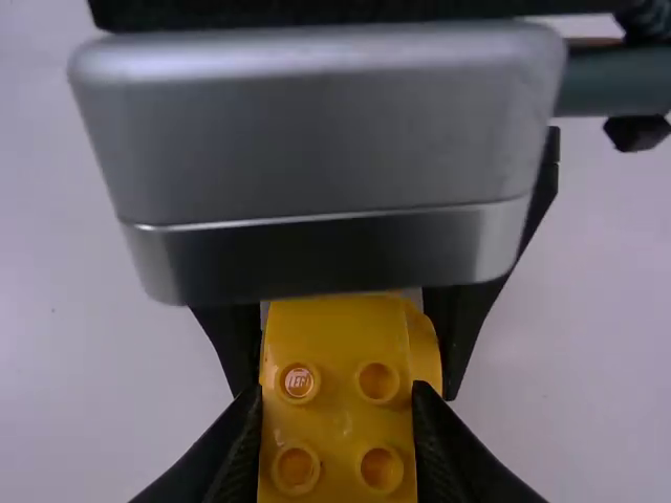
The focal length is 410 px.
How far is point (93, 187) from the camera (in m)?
0.18
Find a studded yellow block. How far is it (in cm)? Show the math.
Location: (338, 420)
Endpoints: (261, 397), (411, 397)
Size in pixels = 411 − 261 = 150 px
Physical size ≈ 3.1 cm
Depth = focal length × physical size ÷ size in pixels = 410 × 3.1 ÷ 150 = 8.5 cm
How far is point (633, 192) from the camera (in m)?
0.19
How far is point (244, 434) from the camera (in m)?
0.07
